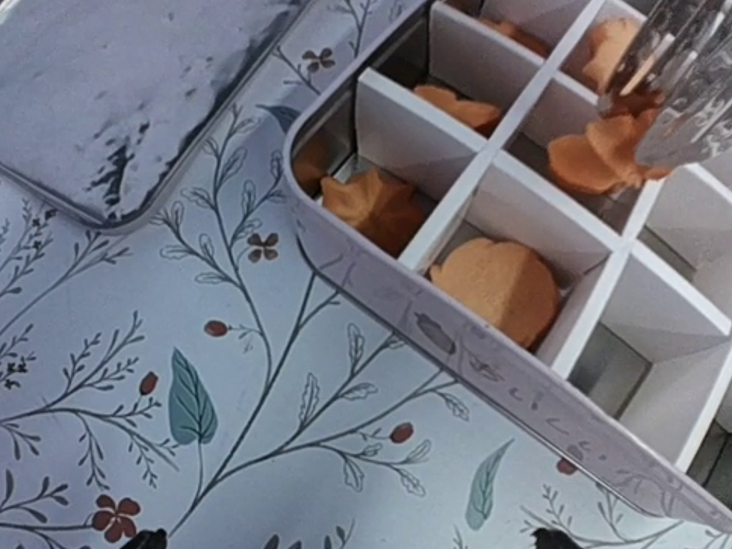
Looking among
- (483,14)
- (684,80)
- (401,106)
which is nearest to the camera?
(684,80)

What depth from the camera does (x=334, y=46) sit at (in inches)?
8.19

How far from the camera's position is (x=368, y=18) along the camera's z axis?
0.214 meters

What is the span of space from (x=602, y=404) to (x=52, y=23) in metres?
0.303

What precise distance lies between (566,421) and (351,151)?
11.6cm

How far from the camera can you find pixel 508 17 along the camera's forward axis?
7.79 inches

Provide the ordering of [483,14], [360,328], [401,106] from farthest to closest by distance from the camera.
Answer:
[483,14] > [360,328] > [401,106]

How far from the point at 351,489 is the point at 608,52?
0.170 meters

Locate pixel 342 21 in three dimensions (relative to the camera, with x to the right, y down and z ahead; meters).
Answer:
(-0.010, -0.113, 0.213)

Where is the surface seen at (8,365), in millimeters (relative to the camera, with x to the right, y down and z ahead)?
(-137, 33, 163)

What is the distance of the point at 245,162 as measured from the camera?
0.189 meters

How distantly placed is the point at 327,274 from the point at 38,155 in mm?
138

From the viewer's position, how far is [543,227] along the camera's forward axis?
0.146m

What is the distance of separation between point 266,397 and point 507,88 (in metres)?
0.134

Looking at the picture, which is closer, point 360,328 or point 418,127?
point 418,127

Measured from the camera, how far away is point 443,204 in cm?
13.4

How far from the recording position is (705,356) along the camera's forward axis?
13.1cm

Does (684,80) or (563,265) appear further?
(563,265)

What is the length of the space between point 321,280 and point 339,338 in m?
0.021

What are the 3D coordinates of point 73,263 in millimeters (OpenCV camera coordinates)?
(-112, -5, 176)

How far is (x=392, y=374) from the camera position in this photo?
0.168 metres

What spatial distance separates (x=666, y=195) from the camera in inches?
6.23

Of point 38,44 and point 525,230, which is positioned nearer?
point 525,230
